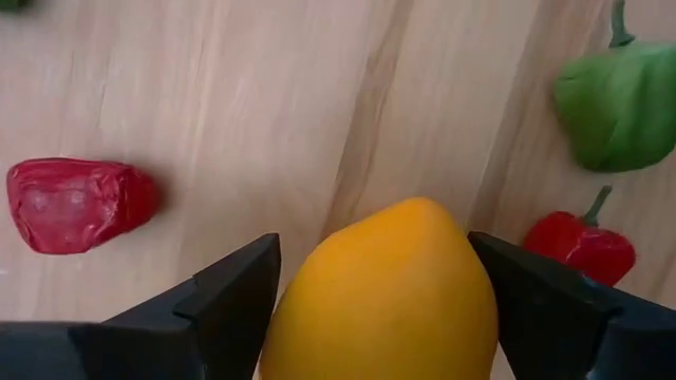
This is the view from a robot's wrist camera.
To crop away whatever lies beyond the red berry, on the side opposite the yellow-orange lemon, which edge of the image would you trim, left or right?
left
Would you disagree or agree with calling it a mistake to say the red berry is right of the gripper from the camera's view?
agree
